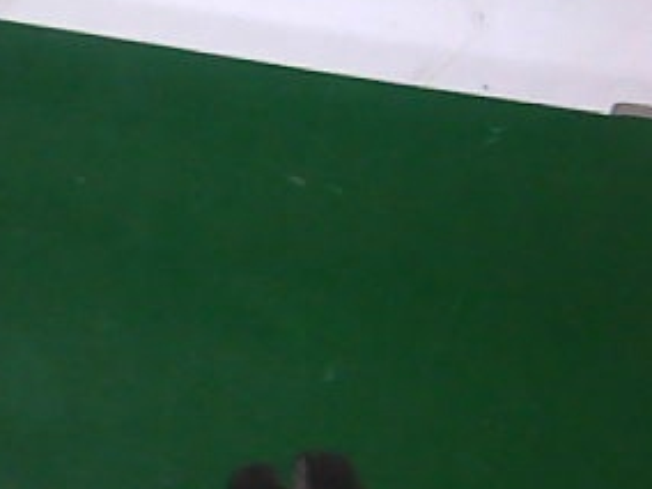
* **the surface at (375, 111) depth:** 13.3 inches
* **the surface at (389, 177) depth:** 12.8 inches
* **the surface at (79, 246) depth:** 12.3 inches
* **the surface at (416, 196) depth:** 12.7 inches
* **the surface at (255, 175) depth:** 12.8 inches
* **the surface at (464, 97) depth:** 13.4 inches
